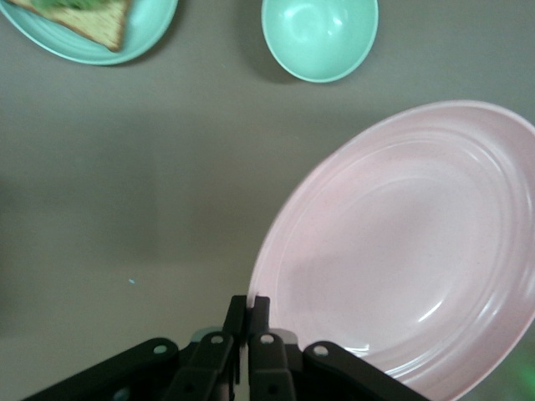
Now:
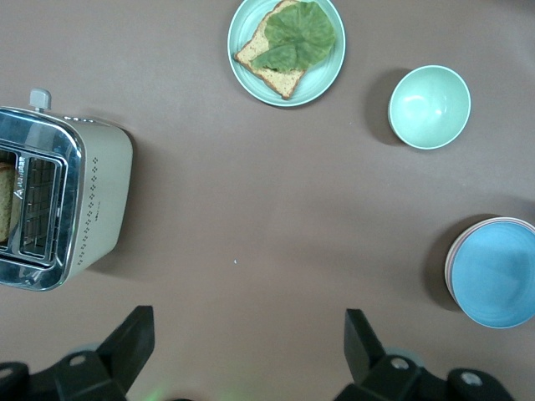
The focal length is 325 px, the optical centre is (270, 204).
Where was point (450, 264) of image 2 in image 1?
hidden
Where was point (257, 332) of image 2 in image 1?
hidden
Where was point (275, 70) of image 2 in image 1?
[77, 8]
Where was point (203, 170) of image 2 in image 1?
[40, 179]
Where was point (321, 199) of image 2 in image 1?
[214, 178]
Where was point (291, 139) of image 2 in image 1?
[147, 107]
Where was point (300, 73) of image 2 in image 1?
[122, 6]
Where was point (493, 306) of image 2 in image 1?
hidden
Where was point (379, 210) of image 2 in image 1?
[293, 174]
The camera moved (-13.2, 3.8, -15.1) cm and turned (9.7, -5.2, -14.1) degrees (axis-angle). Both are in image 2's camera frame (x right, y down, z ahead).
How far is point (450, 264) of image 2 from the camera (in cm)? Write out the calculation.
Same point in image 1: hidden, so can't triangulate
Estimated depth ≈ 60.3 cm
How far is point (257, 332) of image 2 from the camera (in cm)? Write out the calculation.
Same point in image 1: hidden, so can't triangulate
Estimated depth ≈ 66.4 cm
